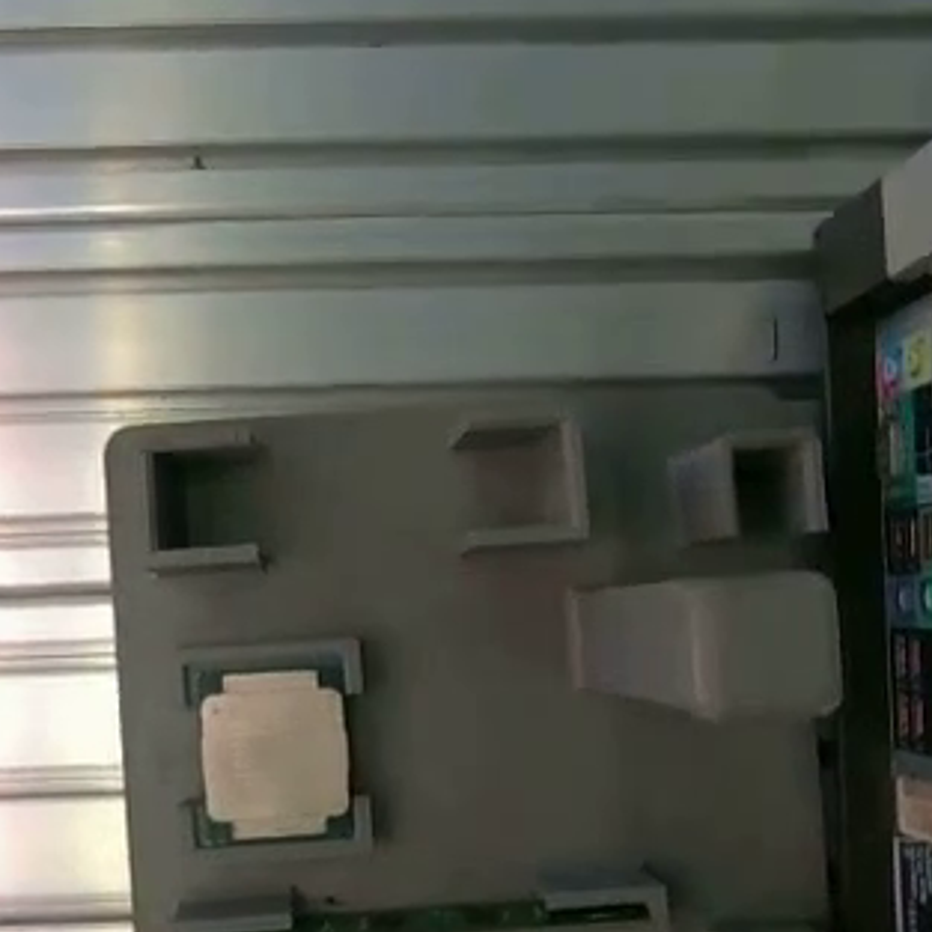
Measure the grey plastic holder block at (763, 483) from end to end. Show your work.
Physical size ≈ 4.3 cm
Edges: (675, 491), (824, 479)
Apparent size = √((824 - 675)² + (491 - 479)²) = 149 px
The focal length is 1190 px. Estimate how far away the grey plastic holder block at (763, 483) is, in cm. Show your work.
Depth = focal length × physical size / apparent size = 1190 × 4.3 / 149 = 34.3 cm
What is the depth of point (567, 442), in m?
0.333
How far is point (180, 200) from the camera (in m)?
0.378
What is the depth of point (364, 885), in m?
0.364
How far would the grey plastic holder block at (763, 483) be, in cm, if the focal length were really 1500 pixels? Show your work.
Depth = focal length × physical size / apparent size = 1500 × 4.3 / 149 = 43.3 cm
